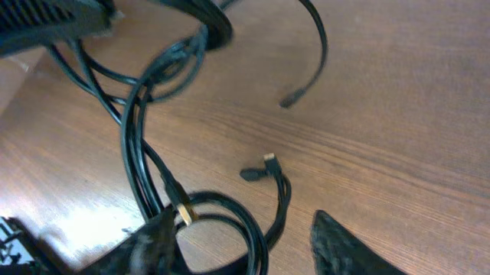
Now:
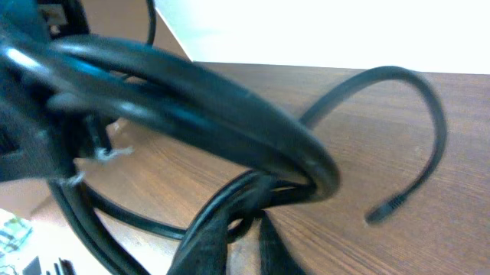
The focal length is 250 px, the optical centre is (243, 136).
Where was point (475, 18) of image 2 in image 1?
out of view
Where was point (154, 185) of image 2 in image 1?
[88, 120]
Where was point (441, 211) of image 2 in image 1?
[381, 74]
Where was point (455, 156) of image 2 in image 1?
[394, 17]
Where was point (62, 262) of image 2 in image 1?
[6, 220]
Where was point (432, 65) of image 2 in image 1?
out of view
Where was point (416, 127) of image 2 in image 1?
out of view
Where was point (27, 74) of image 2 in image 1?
moved
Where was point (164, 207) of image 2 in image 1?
[105, 139]
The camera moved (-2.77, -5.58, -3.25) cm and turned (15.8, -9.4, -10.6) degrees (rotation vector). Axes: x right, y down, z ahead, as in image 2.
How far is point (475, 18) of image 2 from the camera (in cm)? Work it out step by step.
Same point in image 1: out of view, so can't triangulate
Depth ≈ 39.1 cm
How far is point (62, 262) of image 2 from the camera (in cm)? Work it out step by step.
Same point in image 1: (6, 220)
Lens distortion: small
Corrected for the turn = (6, 220) rotated by (-15.8, 9.4, 10.6) degrees = (38, 245)
Shift in x = 38 - 62 = -24 px
Pixels from centre = 38 - 243 = -205 px
Depth = (focal length · move right - pixels from centre · move ahead) / shift = (250 · (-2.77) - (-205) · (-3.25)) / (-24) = (-692.5 - 666.25) / (-24) = -1358.75 / (-24) = 56.6 cm
